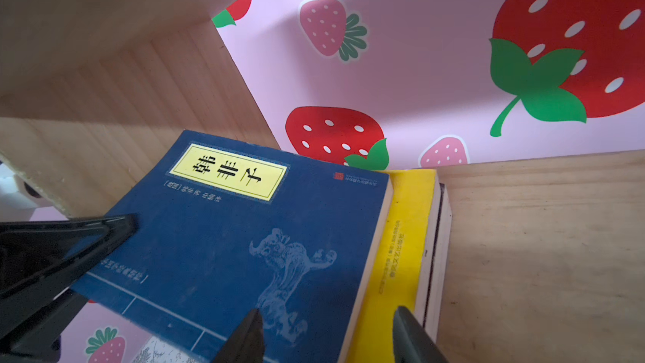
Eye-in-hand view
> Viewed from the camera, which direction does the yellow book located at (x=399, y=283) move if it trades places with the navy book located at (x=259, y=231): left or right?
left
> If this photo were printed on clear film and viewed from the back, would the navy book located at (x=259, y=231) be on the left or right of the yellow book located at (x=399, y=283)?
right
